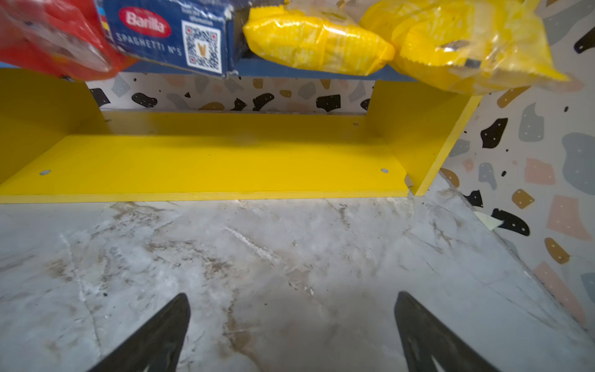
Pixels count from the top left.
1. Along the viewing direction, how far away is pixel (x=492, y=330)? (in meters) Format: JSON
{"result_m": 0.164}
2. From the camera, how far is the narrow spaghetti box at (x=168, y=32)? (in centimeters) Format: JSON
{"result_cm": 11.0}
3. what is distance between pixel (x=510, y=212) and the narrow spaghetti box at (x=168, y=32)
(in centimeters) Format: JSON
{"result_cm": 41.1}
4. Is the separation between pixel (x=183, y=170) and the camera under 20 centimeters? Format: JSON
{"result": false}
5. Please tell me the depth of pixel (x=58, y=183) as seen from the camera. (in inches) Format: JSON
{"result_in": 9.4}
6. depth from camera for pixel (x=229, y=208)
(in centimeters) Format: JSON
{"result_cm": 23.9}
